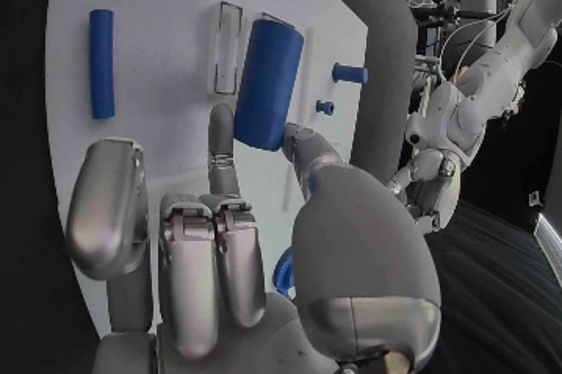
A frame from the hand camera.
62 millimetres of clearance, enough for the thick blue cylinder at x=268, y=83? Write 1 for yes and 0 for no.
1

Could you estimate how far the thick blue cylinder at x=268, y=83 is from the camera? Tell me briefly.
Around 114 millimetres.

